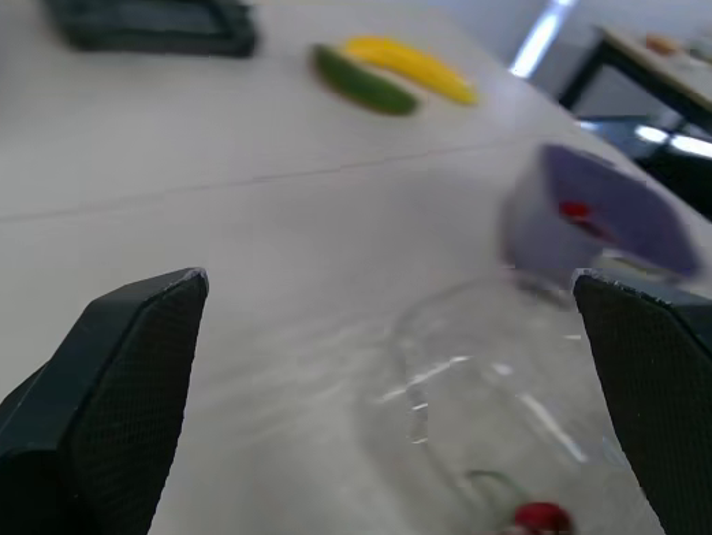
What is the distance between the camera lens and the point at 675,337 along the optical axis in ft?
0.24

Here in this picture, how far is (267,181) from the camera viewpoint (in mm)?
426

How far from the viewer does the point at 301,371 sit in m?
0.31

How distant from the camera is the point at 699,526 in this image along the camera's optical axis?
0.07 m

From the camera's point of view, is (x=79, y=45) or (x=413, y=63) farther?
(x=413, y=63)

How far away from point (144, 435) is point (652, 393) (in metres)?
0.07

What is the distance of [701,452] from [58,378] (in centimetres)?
7.9

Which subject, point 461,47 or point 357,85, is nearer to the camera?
point 357,85

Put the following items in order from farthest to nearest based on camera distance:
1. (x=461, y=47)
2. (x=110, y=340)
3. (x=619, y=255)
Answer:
(x=461, y=47) > (x=619, y=255) > (x=110, y=340)

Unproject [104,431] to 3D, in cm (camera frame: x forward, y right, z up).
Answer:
(6.2, -2.9, -1.9)

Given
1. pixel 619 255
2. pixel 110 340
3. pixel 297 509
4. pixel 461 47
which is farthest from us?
pixel 461 47

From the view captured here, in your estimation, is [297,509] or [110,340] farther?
[297,509]

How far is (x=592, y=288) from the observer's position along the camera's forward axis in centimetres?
9.9

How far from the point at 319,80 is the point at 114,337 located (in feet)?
1.84

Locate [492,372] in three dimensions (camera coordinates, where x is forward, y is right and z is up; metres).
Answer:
(0.371, 0.093, -0.071)

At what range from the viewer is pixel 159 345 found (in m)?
0.08

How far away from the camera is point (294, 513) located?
0.846ft

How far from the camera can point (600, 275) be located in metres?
0.10

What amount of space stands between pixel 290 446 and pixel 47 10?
1.489 feet

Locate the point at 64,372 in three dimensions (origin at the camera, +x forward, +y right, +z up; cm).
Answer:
(6.2, -3.4, -1.2)

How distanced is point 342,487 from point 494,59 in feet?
2.48

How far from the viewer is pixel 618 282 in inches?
3.55

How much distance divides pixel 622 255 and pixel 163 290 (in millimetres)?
398
